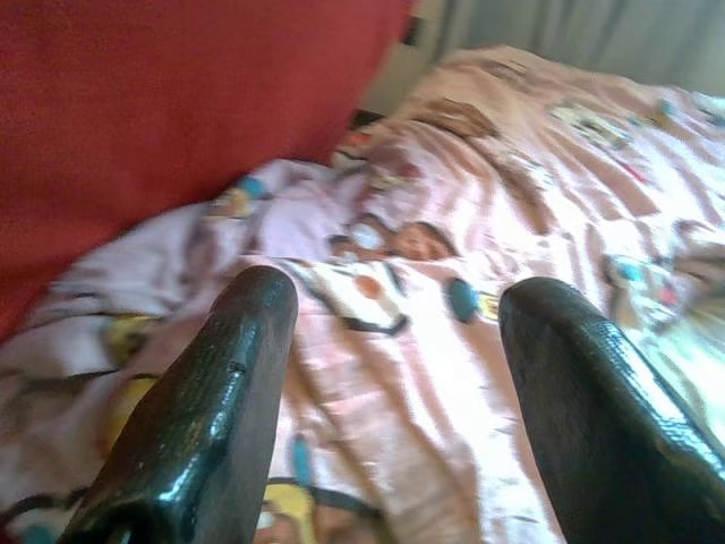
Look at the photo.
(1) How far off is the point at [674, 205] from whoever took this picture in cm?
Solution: 78.7 cm.
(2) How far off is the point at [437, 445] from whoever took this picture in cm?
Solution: 35.4 cm.
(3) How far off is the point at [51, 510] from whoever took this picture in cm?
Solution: 33.6 cm.
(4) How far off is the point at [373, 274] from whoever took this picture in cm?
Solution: 44.4 cm.
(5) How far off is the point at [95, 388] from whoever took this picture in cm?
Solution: 35.5 cm.
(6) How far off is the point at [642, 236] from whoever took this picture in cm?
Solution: 58.7 cm.
